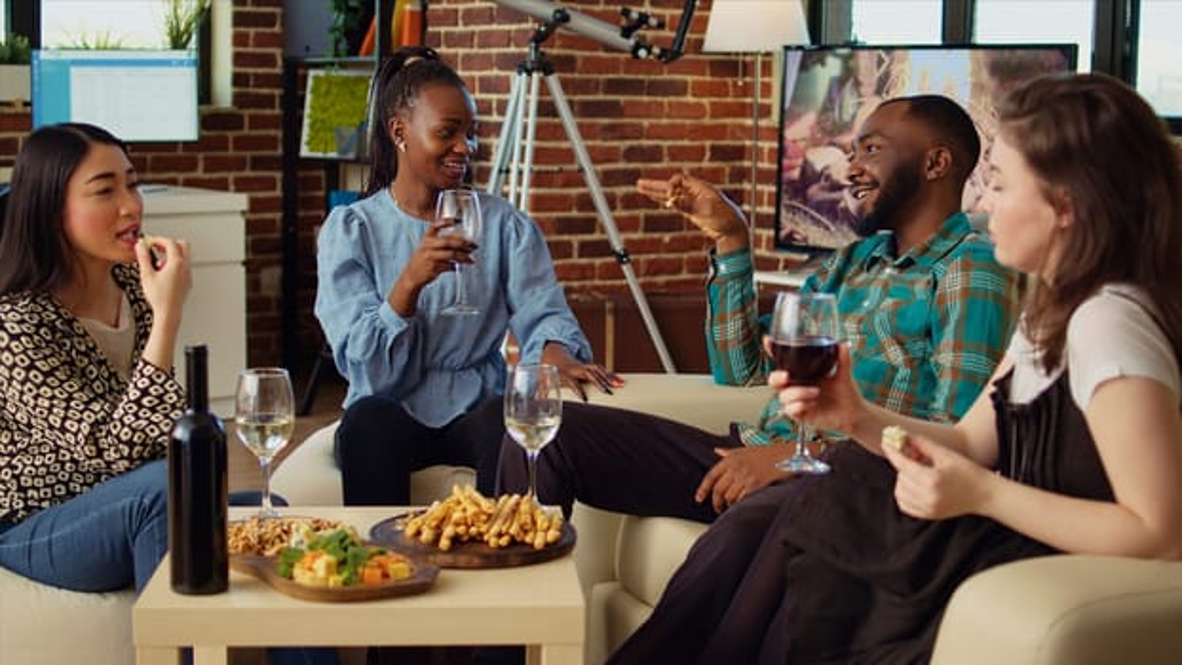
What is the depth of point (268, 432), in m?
2.318
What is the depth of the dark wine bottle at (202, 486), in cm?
212.9
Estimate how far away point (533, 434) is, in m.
2.340
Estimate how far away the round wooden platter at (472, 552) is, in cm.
231.1
